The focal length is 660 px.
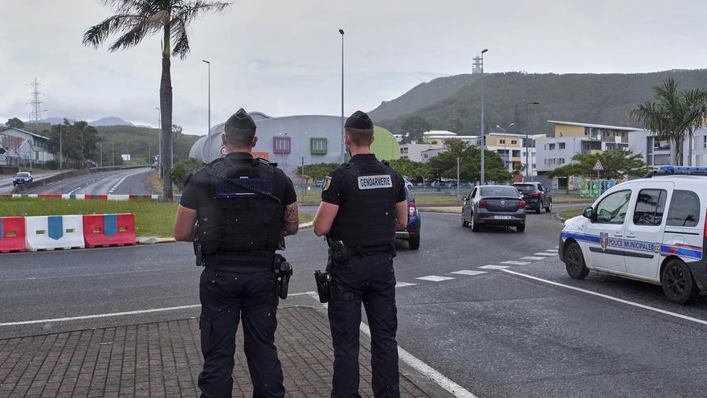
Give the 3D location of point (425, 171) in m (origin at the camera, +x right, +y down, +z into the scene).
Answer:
(7.84, -2.98, 71.75)

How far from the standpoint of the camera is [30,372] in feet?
18.4

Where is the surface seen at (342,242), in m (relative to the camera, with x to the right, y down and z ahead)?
(-0.07, 0.28, 4.24)

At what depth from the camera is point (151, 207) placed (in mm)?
28670

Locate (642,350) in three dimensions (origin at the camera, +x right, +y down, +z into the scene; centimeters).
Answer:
(286, 150, 648)

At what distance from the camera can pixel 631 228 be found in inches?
383

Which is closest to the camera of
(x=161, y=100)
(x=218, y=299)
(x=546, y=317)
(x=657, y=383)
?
(x=218, y=299)

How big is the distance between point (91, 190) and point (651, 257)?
54.3m

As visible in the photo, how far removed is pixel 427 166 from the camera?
72.4 meters

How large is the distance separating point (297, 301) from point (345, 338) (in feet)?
16.9

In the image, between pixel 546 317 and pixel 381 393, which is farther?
pixel 546 317

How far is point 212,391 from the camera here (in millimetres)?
3904

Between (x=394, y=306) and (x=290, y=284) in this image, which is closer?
(x=394, y=306)

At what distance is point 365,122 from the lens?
4328mm

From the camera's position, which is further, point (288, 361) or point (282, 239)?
point (288, 361)

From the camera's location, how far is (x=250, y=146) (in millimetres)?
4132

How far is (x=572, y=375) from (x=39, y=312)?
661 cm

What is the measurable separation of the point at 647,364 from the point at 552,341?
43.3 inches

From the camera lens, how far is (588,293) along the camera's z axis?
967cm

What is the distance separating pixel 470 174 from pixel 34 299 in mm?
57608

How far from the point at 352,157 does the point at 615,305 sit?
5.81m

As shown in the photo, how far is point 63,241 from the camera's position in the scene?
56.2 ft

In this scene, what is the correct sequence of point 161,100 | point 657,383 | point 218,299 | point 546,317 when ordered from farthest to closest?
point 161,100
point 546,317
point 657,383
point 218,299
